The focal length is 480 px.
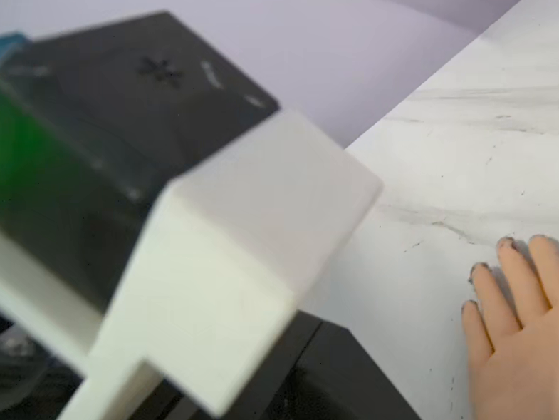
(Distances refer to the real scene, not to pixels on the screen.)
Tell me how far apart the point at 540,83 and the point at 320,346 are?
328mm

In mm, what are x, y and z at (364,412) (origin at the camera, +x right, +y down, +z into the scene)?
(23, 49, 124)

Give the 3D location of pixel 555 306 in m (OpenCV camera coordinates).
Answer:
(0.123, 0.041, 0.195)

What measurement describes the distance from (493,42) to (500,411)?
39.3 centimetres

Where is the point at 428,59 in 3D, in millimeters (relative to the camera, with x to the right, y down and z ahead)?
(183, -172, 556)

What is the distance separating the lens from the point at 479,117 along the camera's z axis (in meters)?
0.39

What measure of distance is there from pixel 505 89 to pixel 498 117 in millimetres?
38

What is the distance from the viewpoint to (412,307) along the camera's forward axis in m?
0.31

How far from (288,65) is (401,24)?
140 mm

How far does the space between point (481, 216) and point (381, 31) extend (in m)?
0.31

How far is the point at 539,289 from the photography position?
213 millimetres

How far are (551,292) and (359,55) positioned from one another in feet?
1.35

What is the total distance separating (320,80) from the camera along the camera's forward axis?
1.866 feet

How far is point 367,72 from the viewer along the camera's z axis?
0.56 metres

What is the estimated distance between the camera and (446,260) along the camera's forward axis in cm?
31.2

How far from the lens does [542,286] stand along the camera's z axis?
0.21 metres

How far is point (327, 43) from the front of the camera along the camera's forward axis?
1.809ft

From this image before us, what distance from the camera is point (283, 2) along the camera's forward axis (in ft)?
1.75
